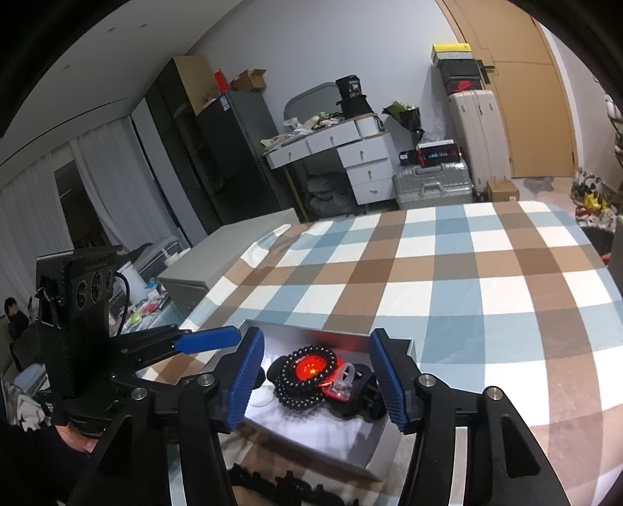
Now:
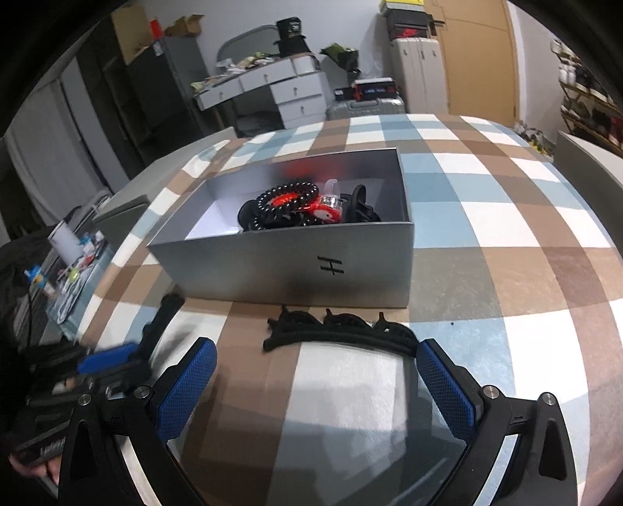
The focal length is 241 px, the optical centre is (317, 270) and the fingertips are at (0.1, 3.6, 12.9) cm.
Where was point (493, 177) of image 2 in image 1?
[535, 316]
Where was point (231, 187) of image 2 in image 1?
[271, 332]
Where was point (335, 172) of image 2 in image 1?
[351, 347]
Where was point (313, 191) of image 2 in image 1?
[331, 366]
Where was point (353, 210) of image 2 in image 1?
[359, 396]
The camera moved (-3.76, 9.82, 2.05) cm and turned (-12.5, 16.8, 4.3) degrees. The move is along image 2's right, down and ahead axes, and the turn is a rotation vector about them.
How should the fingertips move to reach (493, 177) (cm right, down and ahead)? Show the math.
In image 1: (535, 316)
Lens distortion: too large to triangulate
Depth by eye ≈ 21.1 cm
Right of the camera ≈ 20.6 cm
Down from the camera ≈ -10.9 cm
From the fingertips = (right, down, depth) − fingertips = (20.6, -10.9, 21.1) − (0.1, 3.6, 12.9) = (20.5, -14.5, 8.2) cm
Between the fingers? no
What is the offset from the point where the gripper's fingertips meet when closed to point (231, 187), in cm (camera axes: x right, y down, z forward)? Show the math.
In image 1: (271, 332)
Lens distortion: too large to triangulate
Depth by eye ≈ 20.9 cm
Right of the camera ≈ -8.2 cm
Down from the camera ≈ -7.9 cm
From the fingertips = (right, down, depth) − fingertips = (-8.2, -7.9, 20.9) − (0.1, 3.6, 12.9) = (-8.3, -11.5, 8.0) cm
Between the fingers? no
